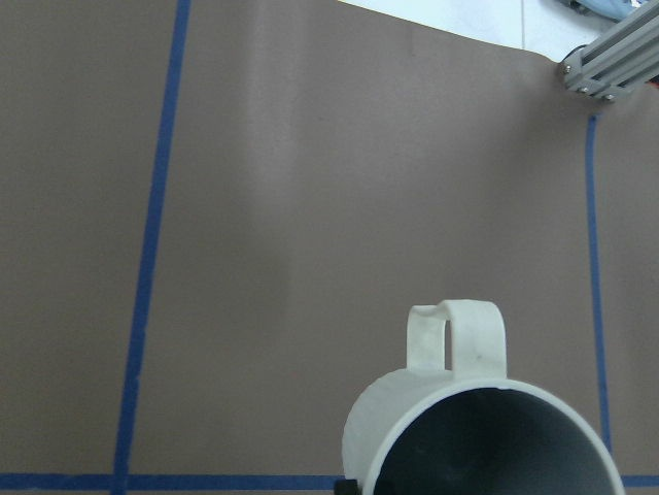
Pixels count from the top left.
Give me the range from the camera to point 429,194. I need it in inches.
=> Roughly 16.5 inches from the viewpoint.
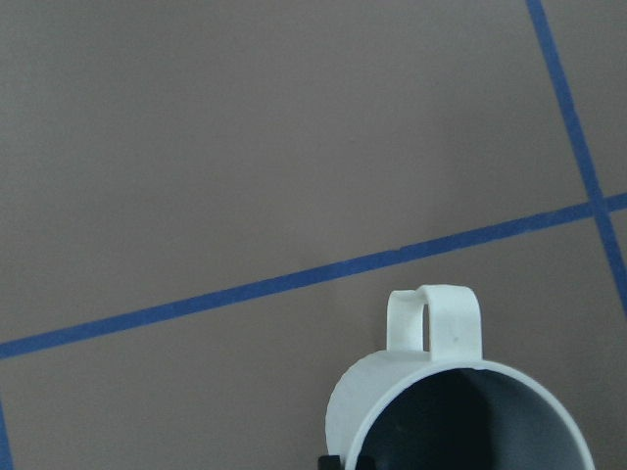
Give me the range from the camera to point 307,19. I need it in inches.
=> Roughly 12.2 inches from the viewpoint.
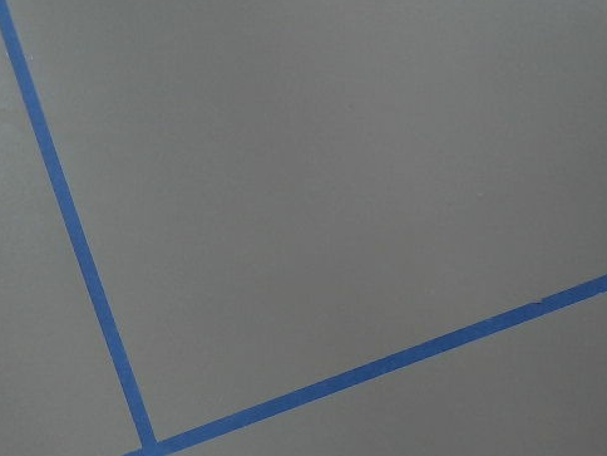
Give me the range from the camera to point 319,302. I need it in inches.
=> Roughly 15.0 inches from the viewpoint.
